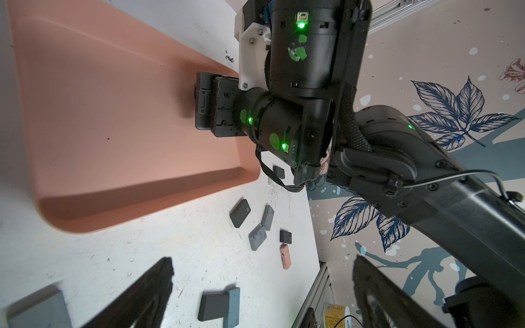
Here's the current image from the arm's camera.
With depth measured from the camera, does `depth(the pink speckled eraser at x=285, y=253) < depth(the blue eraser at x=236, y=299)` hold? no
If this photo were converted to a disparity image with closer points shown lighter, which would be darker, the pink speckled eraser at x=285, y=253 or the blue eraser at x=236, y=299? the pink speckled eraser
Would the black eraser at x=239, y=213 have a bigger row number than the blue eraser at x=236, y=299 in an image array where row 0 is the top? no
